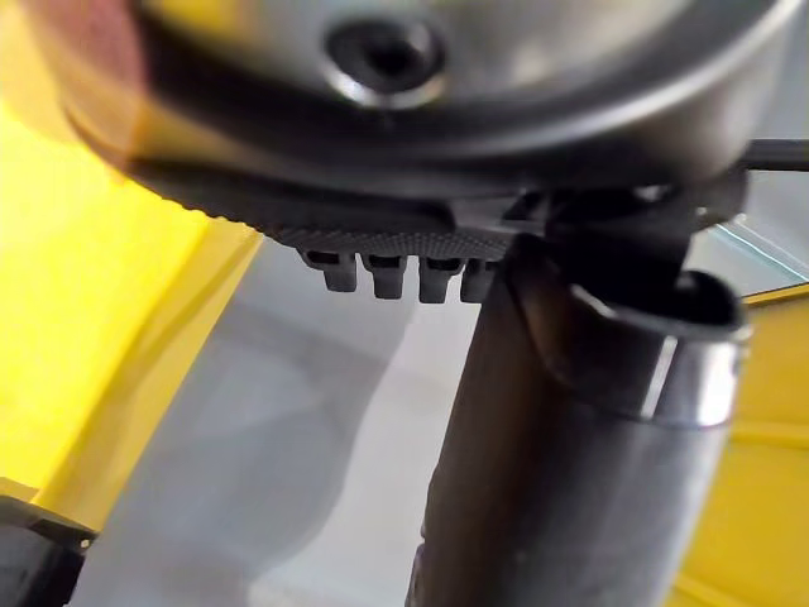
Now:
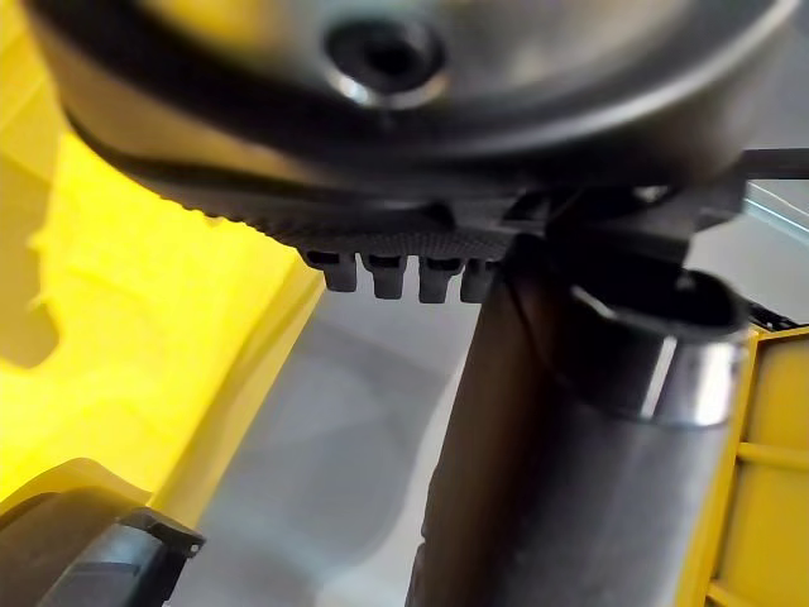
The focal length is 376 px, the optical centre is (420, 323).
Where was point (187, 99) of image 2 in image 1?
on the gripper
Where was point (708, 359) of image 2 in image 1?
moved
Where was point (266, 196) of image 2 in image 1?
on the gripper
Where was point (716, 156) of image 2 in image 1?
on the gripper
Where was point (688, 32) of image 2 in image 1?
on the gripper
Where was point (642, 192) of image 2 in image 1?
on the gripper
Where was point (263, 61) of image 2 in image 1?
on the gripper
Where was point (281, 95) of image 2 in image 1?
on the gripper
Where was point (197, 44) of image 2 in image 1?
on the gripper
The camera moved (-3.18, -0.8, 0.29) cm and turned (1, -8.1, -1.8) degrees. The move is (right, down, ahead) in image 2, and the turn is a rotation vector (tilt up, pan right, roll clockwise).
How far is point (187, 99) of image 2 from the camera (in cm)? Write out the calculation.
In image 1: it moves with the camera, so can't triangulate
Estimated depth ≈ 4.3 cm
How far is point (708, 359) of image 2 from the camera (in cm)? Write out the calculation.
In image 1: it moved, so can't triangulate
Estimated depth ≈ 4.0 cm
